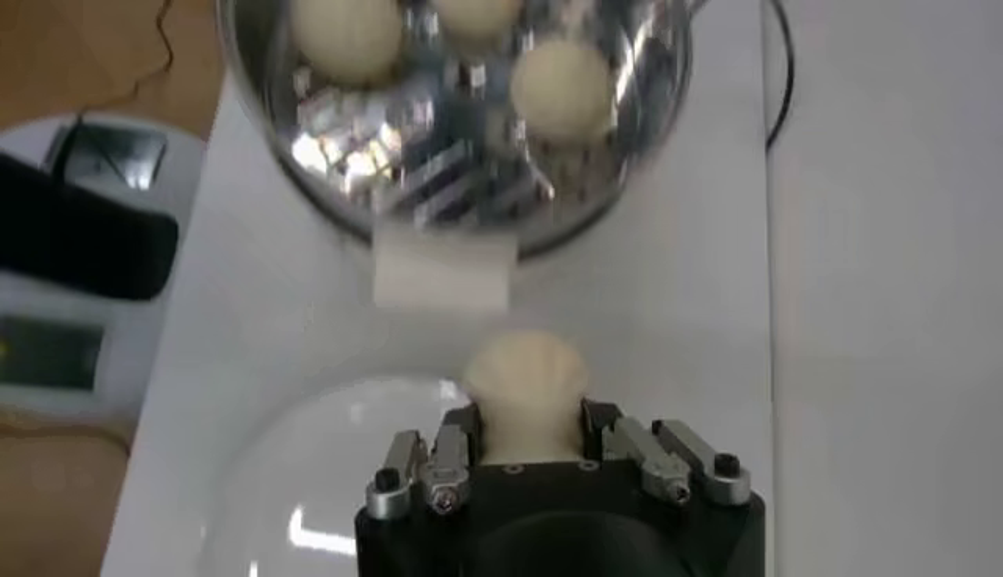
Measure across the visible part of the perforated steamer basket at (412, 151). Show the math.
True span ≈ 24.4 cm
Edge pixels: (262, 128), (669, 128)
Span in the image = 669 − 262 = 407 px
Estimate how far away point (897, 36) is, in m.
0.640
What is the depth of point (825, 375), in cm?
54.3
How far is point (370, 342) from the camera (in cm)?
48.5
